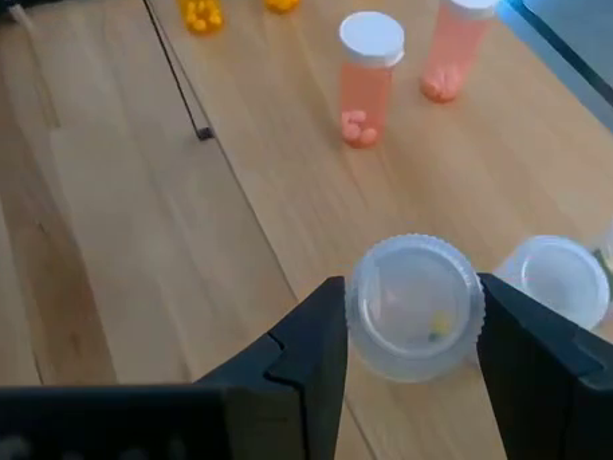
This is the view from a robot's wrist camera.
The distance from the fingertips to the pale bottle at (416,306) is 0.5 inches.
